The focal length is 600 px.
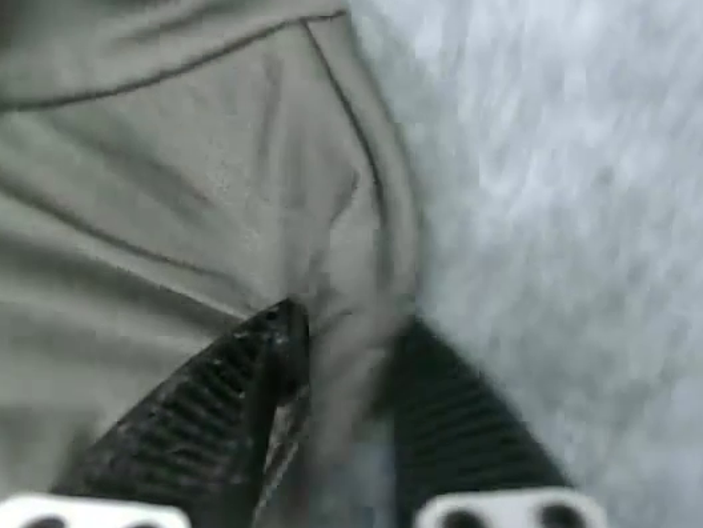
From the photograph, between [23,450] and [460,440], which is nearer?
[460,440]

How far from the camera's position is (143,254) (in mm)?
121

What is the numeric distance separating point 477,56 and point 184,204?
0.06 meters

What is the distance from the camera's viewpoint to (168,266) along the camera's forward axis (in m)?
0.12

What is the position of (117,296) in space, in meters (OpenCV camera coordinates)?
(-0.048, 0.007, 0.123)

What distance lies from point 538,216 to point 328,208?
0.04 m

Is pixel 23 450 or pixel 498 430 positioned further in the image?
pixel 23 450

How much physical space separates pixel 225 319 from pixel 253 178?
0.03m

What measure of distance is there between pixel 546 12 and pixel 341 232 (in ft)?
0.17

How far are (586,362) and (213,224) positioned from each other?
0.08m

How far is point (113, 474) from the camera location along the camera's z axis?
0.279 feet

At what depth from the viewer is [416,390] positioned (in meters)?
0.11

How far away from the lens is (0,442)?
0.13m

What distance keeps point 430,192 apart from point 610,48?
0.126 feet

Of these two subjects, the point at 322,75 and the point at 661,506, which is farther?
the point at 661,506

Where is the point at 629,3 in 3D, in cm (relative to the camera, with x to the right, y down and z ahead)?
(4.6, -4.3, 9.9)

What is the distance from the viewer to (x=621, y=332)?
0.395 feet

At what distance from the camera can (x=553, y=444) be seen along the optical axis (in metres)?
0.13

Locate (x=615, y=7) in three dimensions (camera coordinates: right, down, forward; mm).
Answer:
(44, -42, 100)

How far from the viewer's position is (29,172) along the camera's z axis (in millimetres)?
117

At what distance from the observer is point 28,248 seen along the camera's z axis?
12.1 centimetres
